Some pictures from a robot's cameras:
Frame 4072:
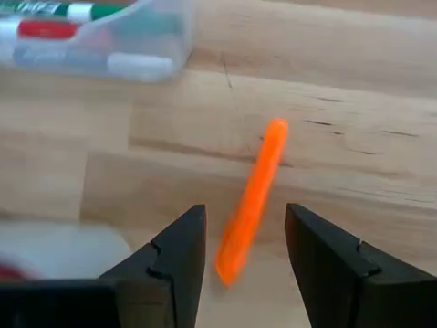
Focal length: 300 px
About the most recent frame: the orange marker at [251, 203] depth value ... 16 cm
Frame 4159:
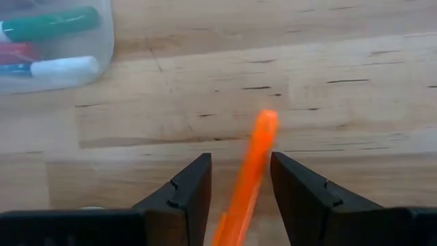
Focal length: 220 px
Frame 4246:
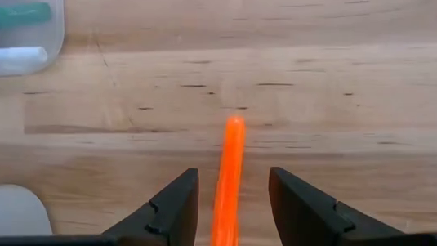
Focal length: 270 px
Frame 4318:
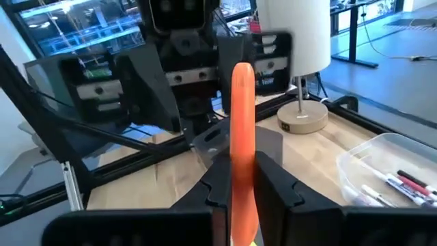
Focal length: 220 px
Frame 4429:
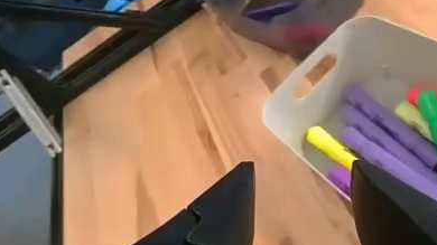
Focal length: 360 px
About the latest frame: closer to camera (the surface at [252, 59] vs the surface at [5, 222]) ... the surface at [252, 59]
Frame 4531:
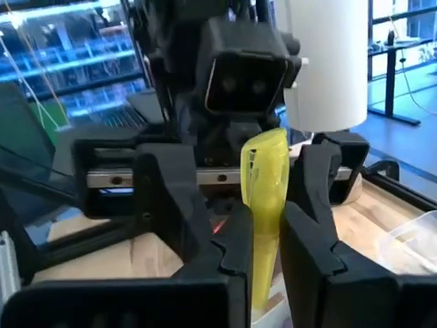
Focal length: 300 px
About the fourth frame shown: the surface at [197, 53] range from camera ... 18 cm
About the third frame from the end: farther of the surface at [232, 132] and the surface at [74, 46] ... the surface at [74, 46]
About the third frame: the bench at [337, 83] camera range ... 16 cm
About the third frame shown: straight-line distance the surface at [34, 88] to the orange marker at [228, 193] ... 13 cm
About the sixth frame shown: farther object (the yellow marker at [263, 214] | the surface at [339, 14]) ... the surface at [339, 14]
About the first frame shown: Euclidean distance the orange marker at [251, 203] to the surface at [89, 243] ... 9 cm
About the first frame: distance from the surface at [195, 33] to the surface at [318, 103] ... 8 cm
